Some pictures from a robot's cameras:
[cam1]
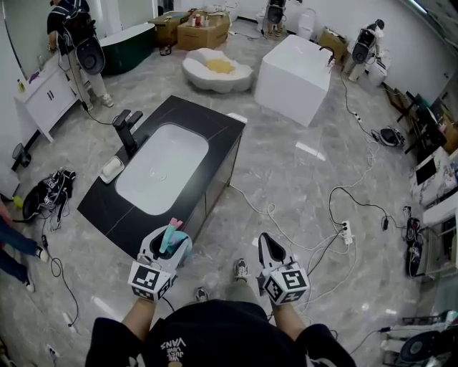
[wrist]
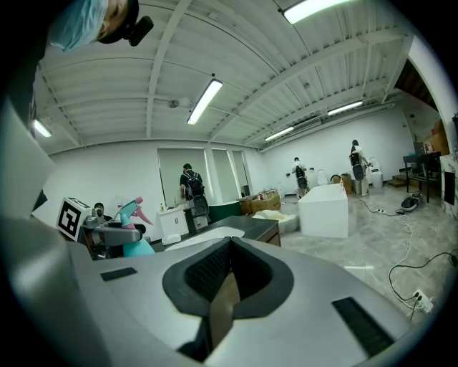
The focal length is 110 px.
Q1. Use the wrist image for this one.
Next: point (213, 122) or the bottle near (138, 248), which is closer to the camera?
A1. bottle near (138, 248)

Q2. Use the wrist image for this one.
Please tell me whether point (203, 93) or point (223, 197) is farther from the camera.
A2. point (223, 197)

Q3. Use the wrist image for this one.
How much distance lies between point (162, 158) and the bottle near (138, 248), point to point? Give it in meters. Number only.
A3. 3.25

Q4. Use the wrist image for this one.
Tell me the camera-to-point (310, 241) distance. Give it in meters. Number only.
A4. 1.27

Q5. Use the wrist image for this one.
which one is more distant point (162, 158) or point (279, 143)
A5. point (279, 143)

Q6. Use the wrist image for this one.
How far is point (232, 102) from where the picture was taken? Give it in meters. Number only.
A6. 2.18

